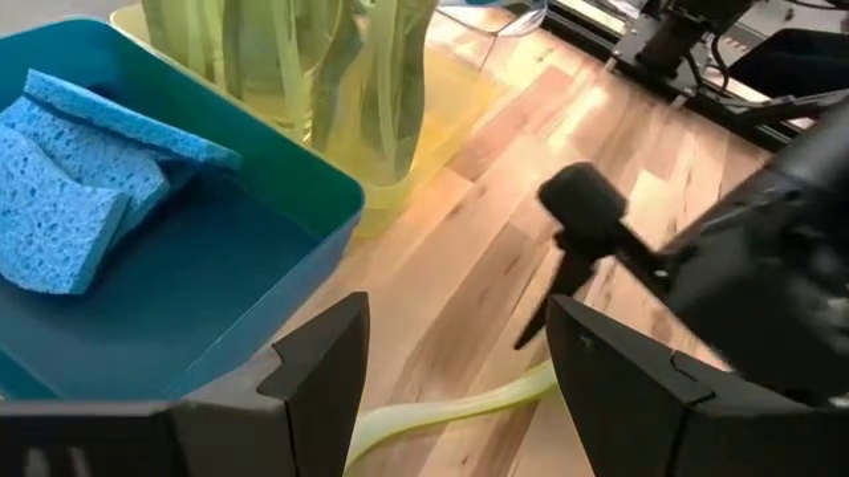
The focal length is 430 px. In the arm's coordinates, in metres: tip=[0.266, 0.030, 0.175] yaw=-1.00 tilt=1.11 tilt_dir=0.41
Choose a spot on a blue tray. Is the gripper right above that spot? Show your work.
Blue tray: at (200, 292)
Spot straight below the gripper: below the picture
Error right in the picture ≈ -0.111 m
Error up in the picture ≈ 0.101 m
Picture right, in the arm's axes = (cos(yaw), sin(yaw)) = (cos(-1.00), sin(-1.00)) = (0.540, -0.841)
Picture up, in the arm's axes = (-sin(yaw), cos(yaw)) = (0.841, 0.540)
Move = error right · picture right + error up · picture up = -0.111 · (0.540, -0.841) + 0.101 · (0.841, 0.540) = (0.025, 0.148) m
Goal = tip + move = (0.266, 0.030) + (0.025, 0.148) = (0.291, 0.178) m
Length of the move = √(0.025² + 0.148²) = 0.150 m
Lined up (within 0.02 m)? 0.150 ≥ 0.02, so no
